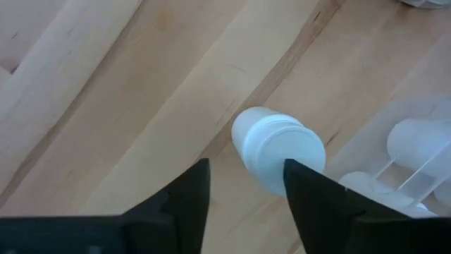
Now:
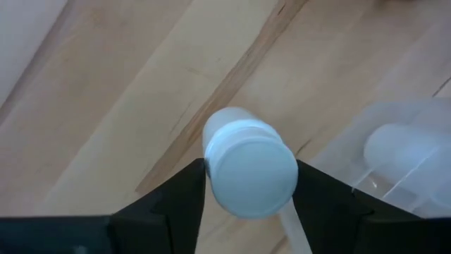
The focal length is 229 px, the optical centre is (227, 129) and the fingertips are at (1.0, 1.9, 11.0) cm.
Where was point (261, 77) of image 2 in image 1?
[297, 75]
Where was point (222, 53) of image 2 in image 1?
[265, 54]
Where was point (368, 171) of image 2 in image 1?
[391, 161]
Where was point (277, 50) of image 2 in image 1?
[313, 52]
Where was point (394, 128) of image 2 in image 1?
[414, 122]
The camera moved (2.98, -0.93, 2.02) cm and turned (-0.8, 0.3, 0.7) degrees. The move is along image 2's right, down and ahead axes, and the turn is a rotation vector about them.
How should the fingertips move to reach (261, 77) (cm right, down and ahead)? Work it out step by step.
Same point in image 1: (297, 75)
Lens distortion: small
Without the rotation = (297, 75) rotated by (0.8, -0.3, -0.7) degrees = (295, 71)
Parallax in x = 295 − 261 = 34 px
Pixels from centre = 295 − 227 = 68 px
Depth = (focal length × move right − pixels from centre × move ahead) / parallax = (229 × 2.98 − 68 × 2.02) / 34 = (682.42 − 137.36) / 34 = 545.06 / 34 = 16.0 cm
Right of the camera = (x − centre x) × depth / focal length = (261 − 227) × 16.0 / 229 = 2.4 cm
Down from the camera = (y − centre y) × depth / focal length = (77 − 129) × 16.0 / 229 = -3.6 cm
Offset = (right, down, depth) − fingertips = (2.4, -3.6, 16.0) − (1.0, 1.9, 11.0) = (1.4, -5.5, 5.0) cm
Would closing now pinch that exact spot? no
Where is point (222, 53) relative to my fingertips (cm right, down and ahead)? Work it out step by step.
Same point in image 1: (265, 54)
Lens distortion: small
Without the rotation = (265, 54) rotated by (0.8, -0.3, -0.7) degrees = (263, 50)
Parallax in x = 263 − 222 = 41 px
Pixels from centre = 263 − 227 = 36 px
Depth = (focal length × move right − pixels from centre × move ahead) / parallax = (229 × 2.98 − 36 × 2.02) / 41 = (682.42 − 72.72) / 41 = 609.7 / 41 = 14.9 cm
Right of the camera = (x − centre x) × depth / focal length = (222 − 227) × 14.9 / 229 = -0.3 cm
Down from the camera = (y − centre y) × depth / focal length = (53 − 129) × 14.9 / 229 = -4.9 cm
Offset = (right, down, depth) − fingertips = (-0.3, -4.9, 14.9) − (1.0, 1.9, 11.0) = (-1.3, -6.8, 3.9) cm
Would closing now pinch that exact spot? no
